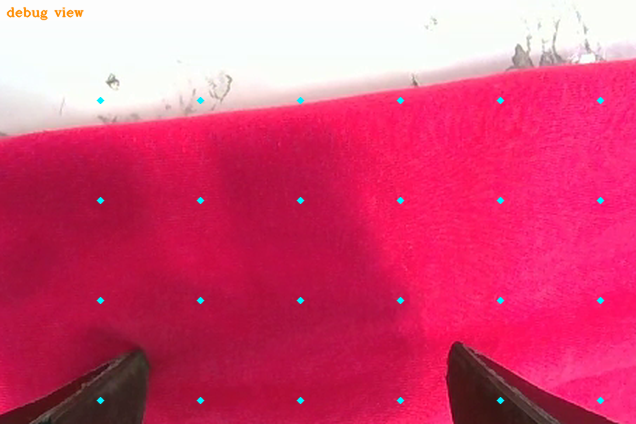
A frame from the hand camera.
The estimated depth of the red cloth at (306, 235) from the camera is 14 centimeters.
